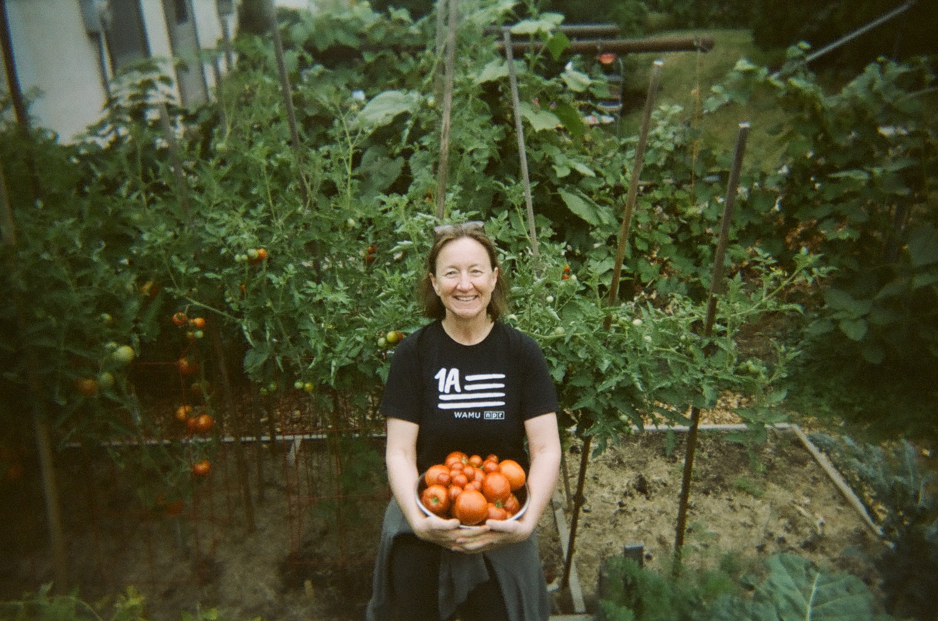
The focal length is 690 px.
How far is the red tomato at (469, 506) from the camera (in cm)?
166.5
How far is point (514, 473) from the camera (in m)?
1.783
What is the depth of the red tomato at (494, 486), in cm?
172.1
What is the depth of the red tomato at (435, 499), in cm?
170.9
